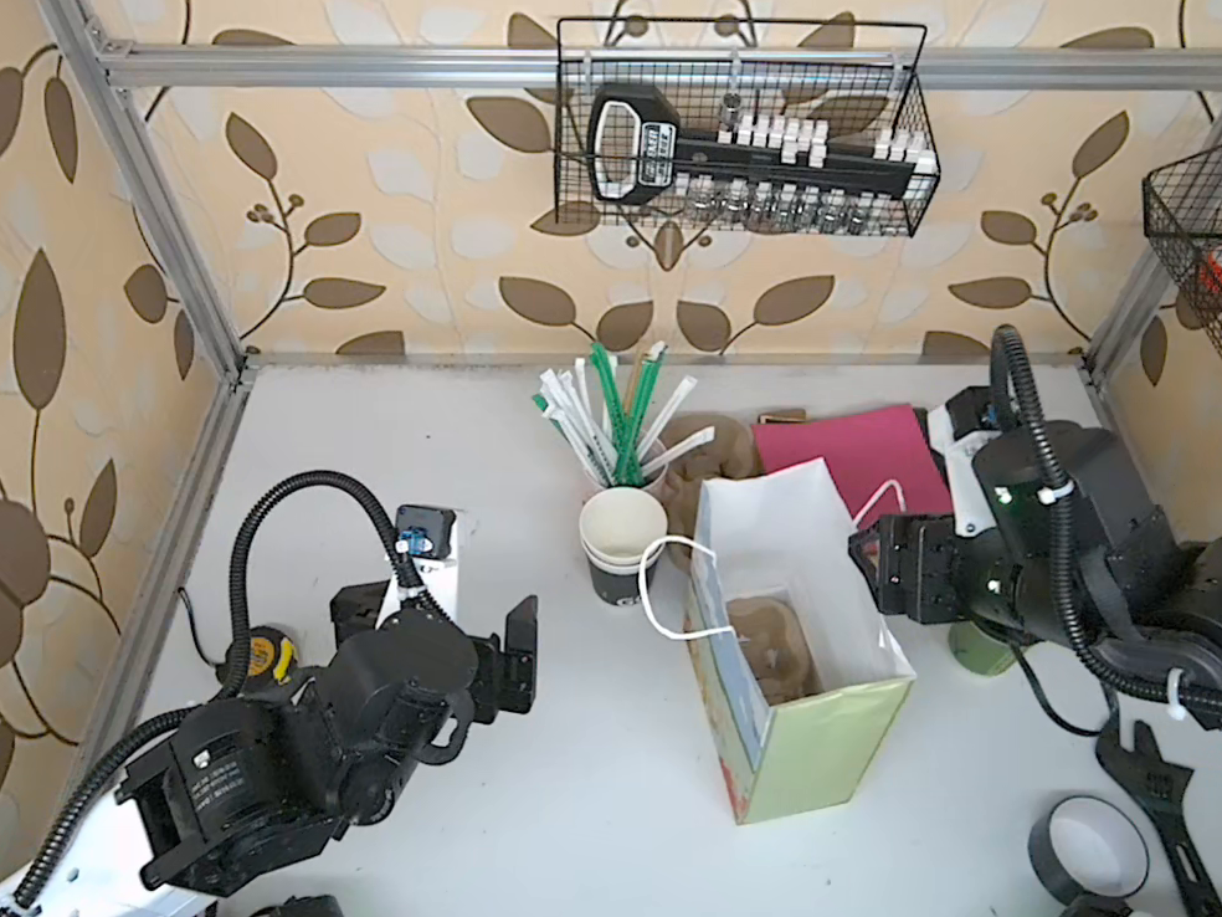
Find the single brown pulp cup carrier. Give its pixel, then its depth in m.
(768, 630), 0.955 m
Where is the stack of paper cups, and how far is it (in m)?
(619, 524), 0.917 m
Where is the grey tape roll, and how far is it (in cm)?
(1082, 848), 83.6 cm
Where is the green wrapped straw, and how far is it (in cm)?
(629, 414), 97.5 cm
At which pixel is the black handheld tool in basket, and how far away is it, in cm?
(637, 148), 85.3 cm
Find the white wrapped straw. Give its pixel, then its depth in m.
(568, 400), 0.943 m
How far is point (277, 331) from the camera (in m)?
1.240
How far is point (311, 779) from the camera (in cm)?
47.8
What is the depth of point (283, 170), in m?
1.055
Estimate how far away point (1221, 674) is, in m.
0.401
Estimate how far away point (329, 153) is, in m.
1.029
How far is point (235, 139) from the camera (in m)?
1.017
